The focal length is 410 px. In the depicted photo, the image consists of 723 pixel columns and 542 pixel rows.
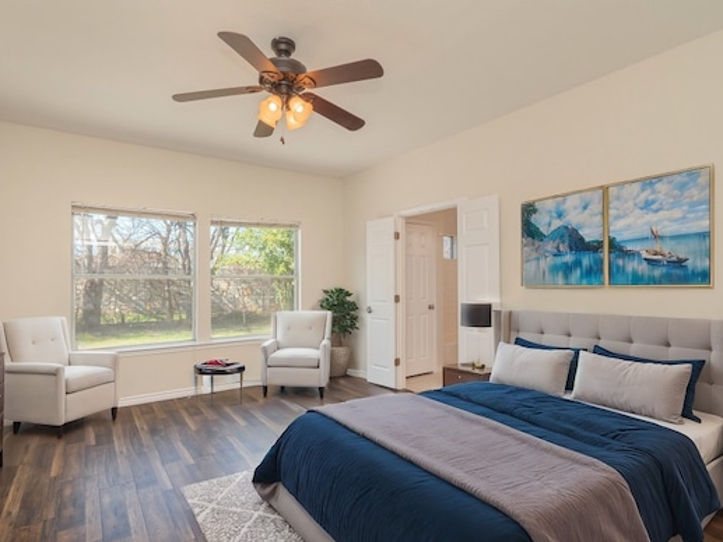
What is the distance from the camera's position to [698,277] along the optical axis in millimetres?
2863

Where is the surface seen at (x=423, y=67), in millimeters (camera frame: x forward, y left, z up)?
(3122, -446, 1498)

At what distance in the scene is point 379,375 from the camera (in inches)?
214

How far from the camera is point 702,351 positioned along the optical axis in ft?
9.04

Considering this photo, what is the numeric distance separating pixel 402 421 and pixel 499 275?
2.24 meters

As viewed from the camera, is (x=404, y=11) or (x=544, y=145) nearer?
(x=404, y=11)

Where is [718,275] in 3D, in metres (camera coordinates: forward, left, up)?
(2.80, -2.28, -0.04)

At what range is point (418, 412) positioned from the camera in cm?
246

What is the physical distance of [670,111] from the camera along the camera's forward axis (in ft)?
9.89

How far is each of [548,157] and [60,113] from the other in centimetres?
447

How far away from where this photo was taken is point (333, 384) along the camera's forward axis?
5448 millimetres

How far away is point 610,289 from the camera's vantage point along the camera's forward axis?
10.9 ft

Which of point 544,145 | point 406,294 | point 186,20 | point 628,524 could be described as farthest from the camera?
point 406,294

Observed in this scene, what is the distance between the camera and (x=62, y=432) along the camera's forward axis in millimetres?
3474

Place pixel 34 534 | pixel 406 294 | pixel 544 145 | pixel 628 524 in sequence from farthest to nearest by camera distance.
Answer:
pixel 406 294 > pixel 544 145 > pixel 34 534 > pixel 628 524

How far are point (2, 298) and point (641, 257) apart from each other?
5.63 m

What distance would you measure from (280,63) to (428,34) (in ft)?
3.37

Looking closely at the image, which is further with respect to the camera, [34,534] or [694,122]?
[694,122]

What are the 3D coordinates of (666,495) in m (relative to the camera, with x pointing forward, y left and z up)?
(1.92, -1.36, -1.01)

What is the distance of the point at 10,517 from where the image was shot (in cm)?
223

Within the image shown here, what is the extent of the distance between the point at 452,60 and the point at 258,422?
352cm

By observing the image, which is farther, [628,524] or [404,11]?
[404,11]

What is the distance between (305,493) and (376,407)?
0.68m
